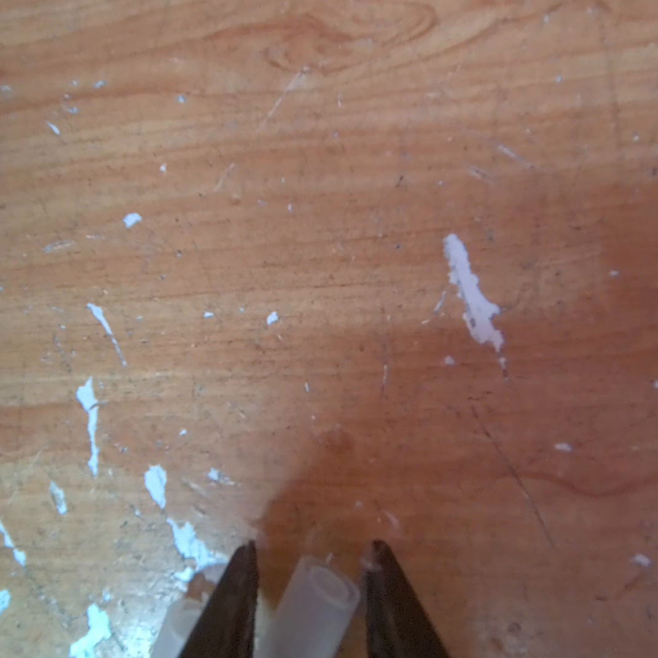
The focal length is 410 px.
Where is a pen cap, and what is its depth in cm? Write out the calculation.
Location: (319, 603)
Opposite edges: (269, 626), (334, 657)
Span in the image = √((334 - 269)² + (657 - 626)²) = 72 px
True span ≈ 1.6 cm
Distance from the camera = focal length × true span / span in the image = 410 × 1.6 / 72 = 9.1 cm
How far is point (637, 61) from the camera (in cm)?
10.2
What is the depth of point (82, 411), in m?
0.110
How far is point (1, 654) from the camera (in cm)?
10.7
